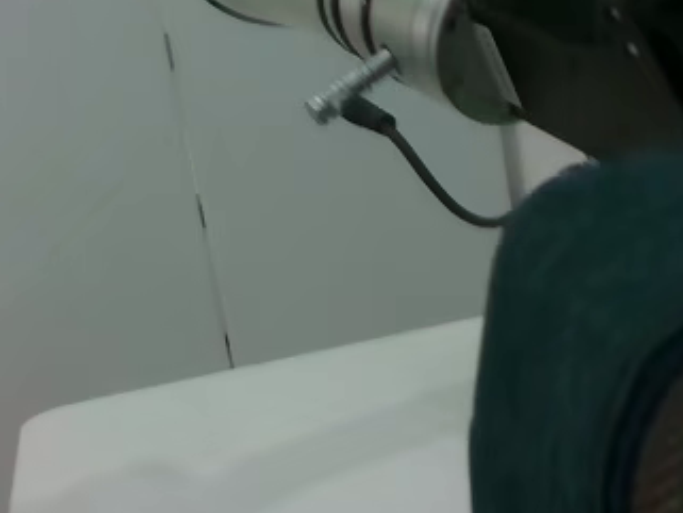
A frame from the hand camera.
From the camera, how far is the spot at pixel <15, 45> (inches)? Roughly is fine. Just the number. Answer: 56
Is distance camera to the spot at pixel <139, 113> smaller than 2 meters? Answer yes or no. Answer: yes
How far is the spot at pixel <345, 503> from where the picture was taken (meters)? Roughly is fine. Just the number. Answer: 0.65
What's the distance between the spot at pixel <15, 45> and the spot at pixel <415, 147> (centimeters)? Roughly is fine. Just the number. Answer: 48
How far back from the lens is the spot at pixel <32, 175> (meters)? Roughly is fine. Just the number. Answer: 1.47
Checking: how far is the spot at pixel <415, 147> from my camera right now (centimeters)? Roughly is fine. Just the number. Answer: 152
